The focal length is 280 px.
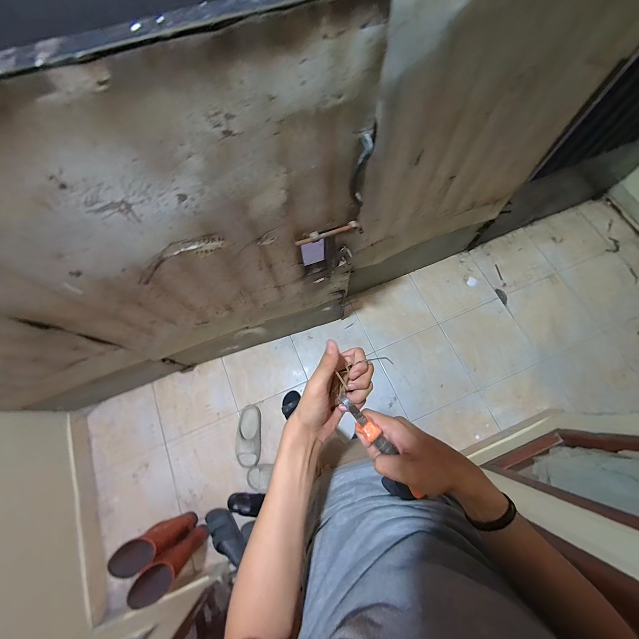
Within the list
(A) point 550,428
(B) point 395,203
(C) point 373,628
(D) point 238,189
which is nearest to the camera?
(C) point 373,628

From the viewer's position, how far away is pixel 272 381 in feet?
5.253

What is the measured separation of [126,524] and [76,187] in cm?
168.8

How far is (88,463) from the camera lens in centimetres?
148.4

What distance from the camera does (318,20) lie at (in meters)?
0.359

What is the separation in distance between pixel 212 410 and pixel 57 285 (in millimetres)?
1079

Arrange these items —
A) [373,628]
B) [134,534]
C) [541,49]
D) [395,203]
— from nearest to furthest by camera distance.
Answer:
1. [373,628]
2. [541,49]
3. [395,203]
4. [134,534]

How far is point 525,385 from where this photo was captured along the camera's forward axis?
1.525 meters

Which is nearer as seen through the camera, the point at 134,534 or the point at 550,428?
the point at 550,428

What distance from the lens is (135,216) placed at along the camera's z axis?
52.9cm

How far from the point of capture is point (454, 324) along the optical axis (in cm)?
164.6

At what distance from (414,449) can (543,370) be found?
1671 millimetres

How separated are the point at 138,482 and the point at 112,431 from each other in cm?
31.1

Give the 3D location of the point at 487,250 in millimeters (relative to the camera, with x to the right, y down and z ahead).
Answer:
(1061, -436, 1782)

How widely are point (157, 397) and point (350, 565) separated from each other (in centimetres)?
159.6

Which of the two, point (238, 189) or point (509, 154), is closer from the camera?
point (238, 189)

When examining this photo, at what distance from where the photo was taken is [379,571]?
30.2 centimetres

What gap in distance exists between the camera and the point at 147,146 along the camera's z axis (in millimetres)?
424

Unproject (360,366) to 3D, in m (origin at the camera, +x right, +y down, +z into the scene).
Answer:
(0.054, 0.062, 0.369)

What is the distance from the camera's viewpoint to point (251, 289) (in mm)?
959

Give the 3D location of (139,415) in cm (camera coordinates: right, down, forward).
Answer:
(-101.2, 54.0, 158.9)

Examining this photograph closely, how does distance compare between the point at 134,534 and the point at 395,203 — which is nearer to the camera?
the point at 395,203

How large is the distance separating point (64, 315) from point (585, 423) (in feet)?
6.180
